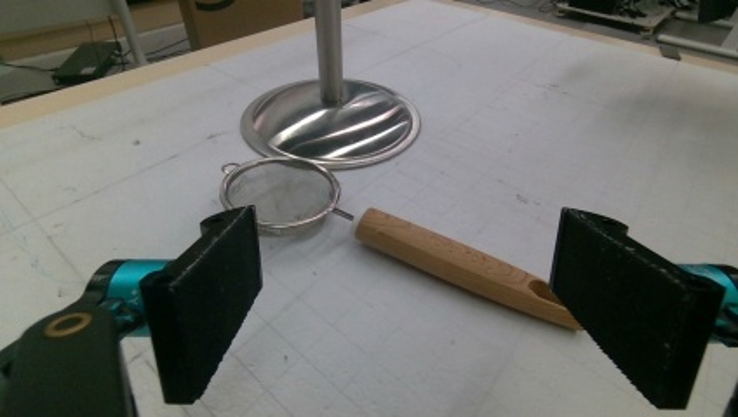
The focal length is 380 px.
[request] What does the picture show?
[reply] A robot gripper is positioned over a white table holding a small mesh strainer with a wooden handle and a metal stand with a round base.
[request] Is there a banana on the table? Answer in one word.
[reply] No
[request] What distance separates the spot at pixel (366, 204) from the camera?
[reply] 24 cm
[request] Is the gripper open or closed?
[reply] The gripper is open.
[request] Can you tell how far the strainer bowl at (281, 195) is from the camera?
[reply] 24 cm
